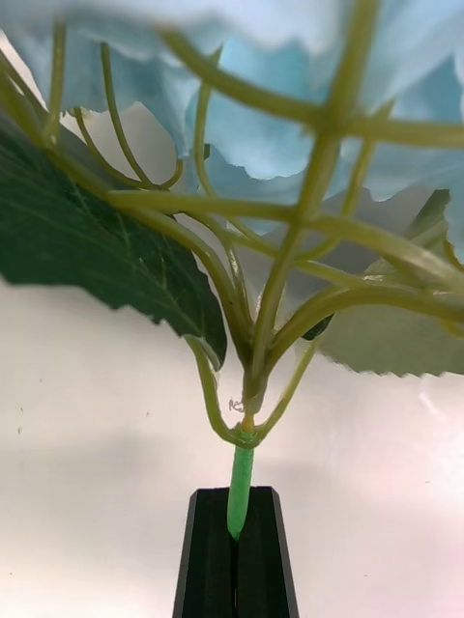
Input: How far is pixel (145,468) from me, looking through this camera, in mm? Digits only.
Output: 152
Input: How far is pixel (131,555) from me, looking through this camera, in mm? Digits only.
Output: 166
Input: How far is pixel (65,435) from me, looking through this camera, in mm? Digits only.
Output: 149
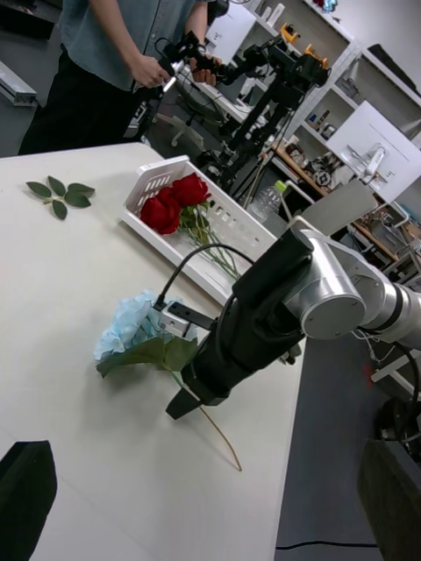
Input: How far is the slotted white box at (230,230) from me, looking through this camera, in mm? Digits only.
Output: 902
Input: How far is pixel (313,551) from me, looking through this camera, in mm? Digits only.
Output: 1364
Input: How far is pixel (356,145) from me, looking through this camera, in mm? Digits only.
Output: 2724
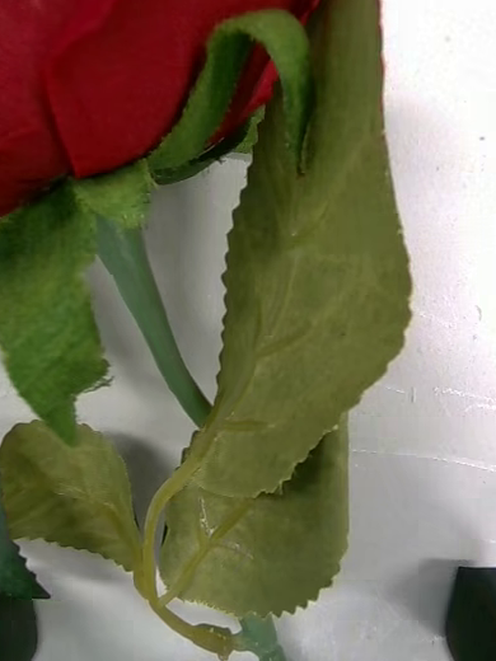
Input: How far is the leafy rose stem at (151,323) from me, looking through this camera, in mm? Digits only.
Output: 91
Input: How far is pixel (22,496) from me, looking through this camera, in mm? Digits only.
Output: 85
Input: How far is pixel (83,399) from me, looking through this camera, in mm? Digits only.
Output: 97
